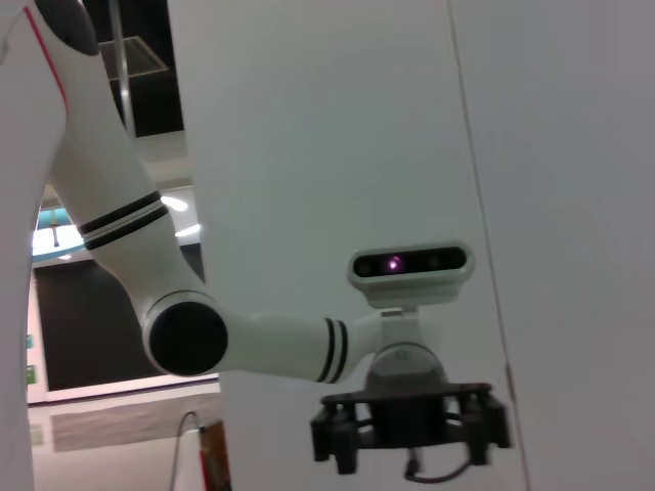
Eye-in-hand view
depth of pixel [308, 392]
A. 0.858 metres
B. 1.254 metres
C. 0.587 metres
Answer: A. 0.858 metres
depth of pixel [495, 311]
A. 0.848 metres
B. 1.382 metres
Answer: A. 0.848 metres
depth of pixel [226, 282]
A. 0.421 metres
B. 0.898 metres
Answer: B. 0.898 metres
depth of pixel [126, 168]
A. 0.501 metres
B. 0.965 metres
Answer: A. 0.501 metres
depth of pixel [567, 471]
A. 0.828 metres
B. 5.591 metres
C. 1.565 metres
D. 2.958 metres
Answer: A. 0.828 metres
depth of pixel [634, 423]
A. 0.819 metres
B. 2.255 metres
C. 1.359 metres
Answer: A. 0.819 metres
